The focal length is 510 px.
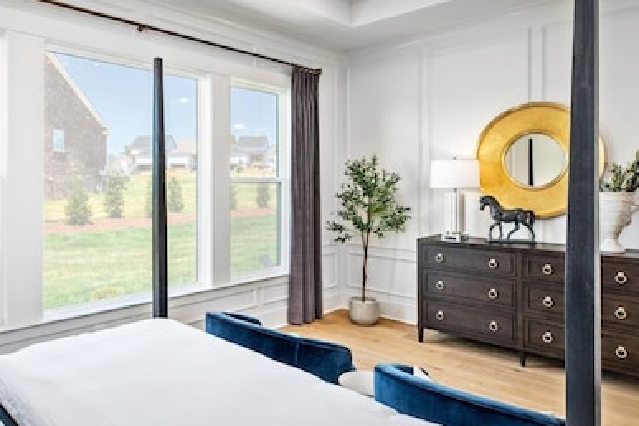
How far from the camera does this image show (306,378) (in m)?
1.76

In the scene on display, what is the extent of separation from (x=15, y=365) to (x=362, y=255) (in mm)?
3978

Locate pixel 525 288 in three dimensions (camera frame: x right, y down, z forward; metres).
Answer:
(1.45, 0.53, 3.94)

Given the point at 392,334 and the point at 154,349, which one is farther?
the point at 392,334

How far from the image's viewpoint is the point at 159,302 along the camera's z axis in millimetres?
2824

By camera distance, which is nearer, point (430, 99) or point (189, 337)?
point (189, 337)

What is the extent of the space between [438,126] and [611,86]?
131 cm

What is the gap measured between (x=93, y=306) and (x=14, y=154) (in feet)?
3.81

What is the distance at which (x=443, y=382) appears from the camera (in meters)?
3.58

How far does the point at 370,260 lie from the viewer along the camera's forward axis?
5315mm

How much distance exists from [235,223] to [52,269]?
5.47ft

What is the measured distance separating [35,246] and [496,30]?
3.95 metres

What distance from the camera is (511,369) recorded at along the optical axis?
3920 mm

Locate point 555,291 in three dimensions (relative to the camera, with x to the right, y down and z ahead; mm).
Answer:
(1585, 526, 3799)

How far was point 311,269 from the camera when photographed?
482 centimetres

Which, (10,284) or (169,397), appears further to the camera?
(10,284)

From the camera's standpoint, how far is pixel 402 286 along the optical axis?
5084 millimetres

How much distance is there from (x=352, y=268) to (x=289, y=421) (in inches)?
158

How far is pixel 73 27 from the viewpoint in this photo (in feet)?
9.80

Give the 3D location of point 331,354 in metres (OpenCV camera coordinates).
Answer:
(0.04, 0.61, 2.28)

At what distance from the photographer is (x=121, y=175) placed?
3505mm

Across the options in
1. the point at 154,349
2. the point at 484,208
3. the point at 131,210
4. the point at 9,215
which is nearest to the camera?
the point at 154,349

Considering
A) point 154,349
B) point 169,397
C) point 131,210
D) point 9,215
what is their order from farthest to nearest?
point 131,210 → point 9,215 → point 154,349 → point 169,397
